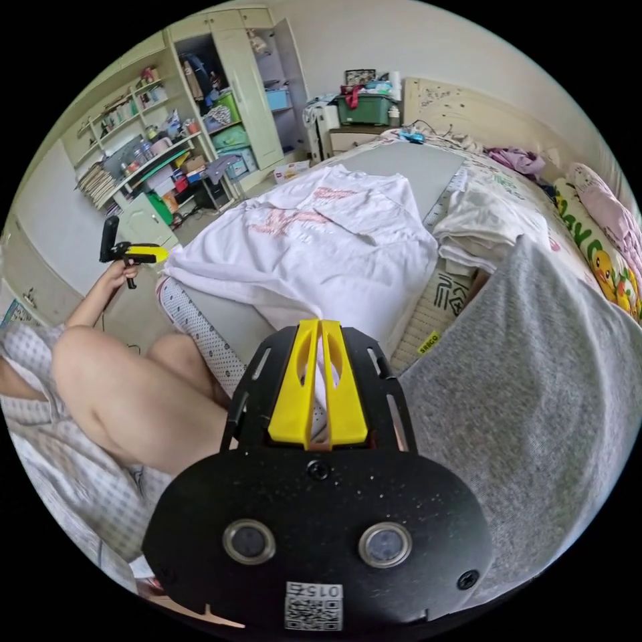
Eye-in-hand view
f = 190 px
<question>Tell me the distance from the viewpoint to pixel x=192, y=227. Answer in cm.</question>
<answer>160</answer>
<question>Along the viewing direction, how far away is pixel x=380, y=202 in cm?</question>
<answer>37</answer>
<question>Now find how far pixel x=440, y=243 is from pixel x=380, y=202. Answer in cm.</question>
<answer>17</answer>
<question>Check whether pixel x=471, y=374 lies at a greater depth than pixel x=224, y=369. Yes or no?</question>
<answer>No.</answer>
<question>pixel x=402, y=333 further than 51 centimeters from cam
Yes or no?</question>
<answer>No.</answer>
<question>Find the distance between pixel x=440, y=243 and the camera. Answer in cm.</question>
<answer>30</answer>
